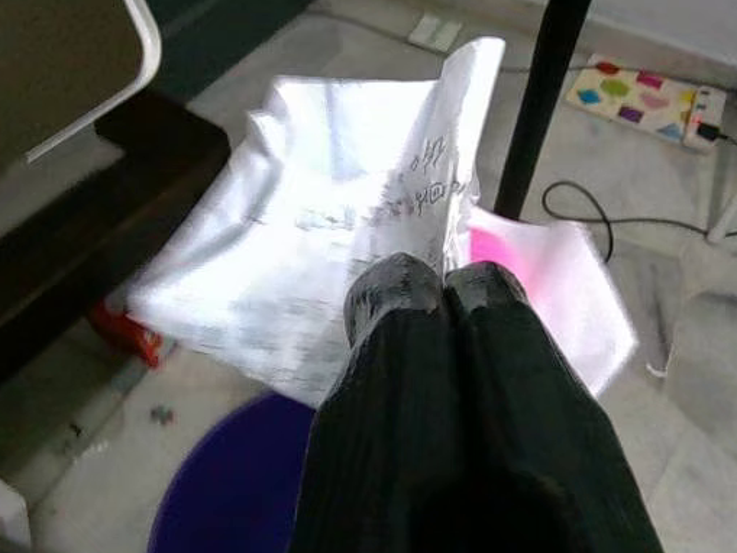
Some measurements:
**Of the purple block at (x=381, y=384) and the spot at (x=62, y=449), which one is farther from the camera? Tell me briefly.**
The camera can't see the purple block from here.

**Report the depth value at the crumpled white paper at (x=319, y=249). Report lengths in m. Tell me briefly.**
The crumpled white paper at (x=319, y=249) appears at a camera distance of 0.139 m.

